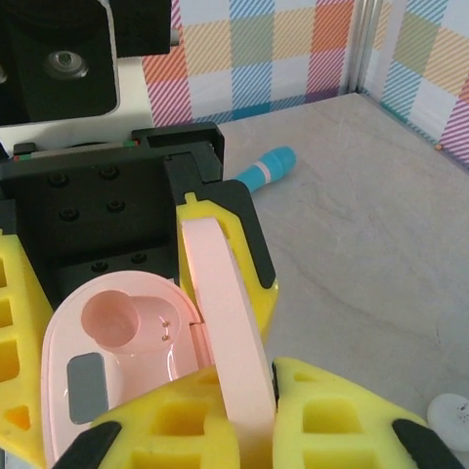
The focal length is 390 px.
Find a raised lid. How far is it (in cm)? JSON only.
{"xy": [223, 313], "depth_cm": 6.9}
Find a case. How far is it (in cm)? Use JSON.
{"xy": [227, 342], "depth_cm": 6.6}
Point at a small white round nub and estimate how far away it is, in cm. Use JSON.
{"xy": [457, 420], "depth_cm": 34.7}
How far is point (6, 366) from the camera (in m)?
0.10
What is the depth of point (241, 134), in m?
0.71
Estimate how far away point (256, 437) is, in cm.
6.3
